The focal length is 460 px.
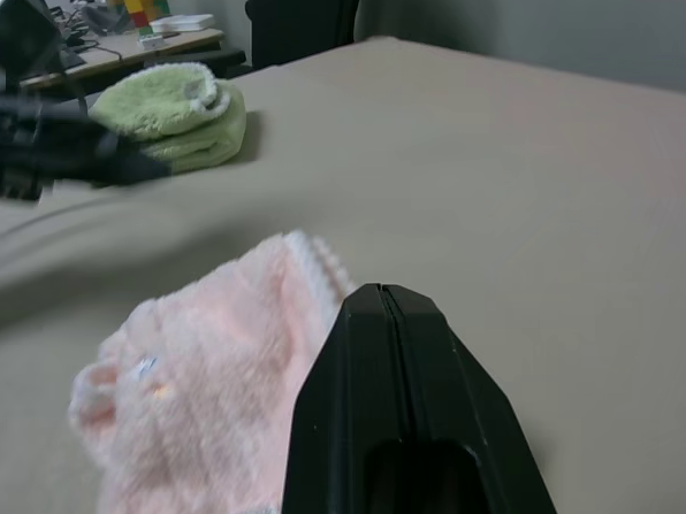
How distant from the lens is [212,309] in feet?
0.648

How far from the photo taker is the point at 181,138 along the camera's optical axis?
1.344 feet

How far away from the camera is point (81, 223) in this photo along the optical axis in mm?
356

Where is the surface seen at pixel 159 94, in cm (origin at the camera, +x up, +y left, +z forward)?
(16.3, 18.4, 44.7)

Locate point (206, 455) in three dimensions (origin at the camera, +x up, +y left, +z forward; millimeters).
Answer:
(-68, 47, 154)

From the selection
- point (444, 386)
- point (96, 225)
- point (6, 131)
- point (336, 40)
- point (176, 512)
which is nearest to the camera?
point (444, 386)

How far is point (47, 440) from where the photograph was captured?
0.649ft

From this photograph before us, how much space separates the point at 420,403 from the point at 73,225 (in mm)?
374

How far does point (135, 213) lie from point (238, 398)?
253 millimetres

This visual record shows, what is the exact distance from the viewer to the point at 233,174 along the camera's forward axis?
40.6 centimetres

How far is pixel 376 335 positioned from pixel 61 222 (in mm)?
375

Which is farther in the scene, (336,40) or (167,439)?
(336,40)

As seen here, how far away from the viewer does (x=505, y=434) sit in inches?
2.42

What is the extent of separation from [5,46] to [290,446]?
28.3cm

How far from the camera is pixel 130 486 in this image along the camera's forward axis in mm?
151

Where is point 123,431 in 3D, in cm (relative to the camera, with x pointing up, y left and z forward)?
(-6.3, 7.8, 16.0)

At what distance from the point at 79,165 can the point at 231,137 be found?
197 mm

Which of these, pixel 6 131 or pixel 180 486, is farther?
pixel 6 131

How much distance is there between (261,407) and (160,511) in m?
0.046

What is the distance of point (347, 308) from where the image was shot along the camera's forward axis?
0.078 meters

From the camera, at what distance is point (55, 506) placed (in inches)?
6.84

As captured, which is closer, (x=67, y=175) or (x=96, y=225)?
(x=67, y=175)

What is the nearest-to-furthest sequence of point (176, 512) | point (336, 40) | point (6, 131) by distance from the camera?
1. point (176, 512)
2. point (6, 131)
3. point (336, 40)
